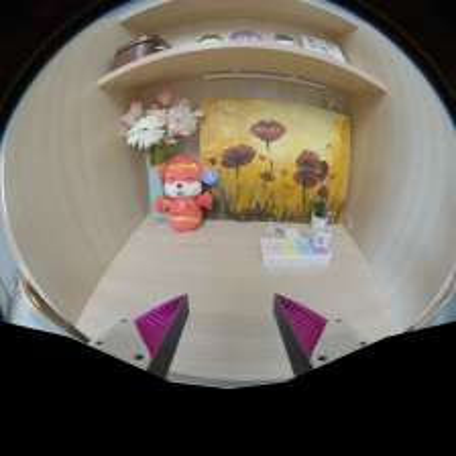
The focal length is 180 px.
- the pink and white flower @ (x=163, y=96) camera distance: 38.3 centimeters.
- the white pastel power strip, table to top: 3.6 centimeters.
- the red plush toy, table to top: 20.7 centimeters.
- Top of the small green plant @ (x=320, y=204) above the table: 9.9 centimeters.
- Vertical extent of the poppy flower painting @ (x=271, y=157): 37.8 centimeters.
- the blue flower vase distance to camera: 51.3 centimeters.
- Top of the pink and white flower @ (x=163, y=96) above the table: 43.5 centimeters.
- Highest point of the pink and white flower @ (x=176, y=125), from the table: 34.2 centimeters.
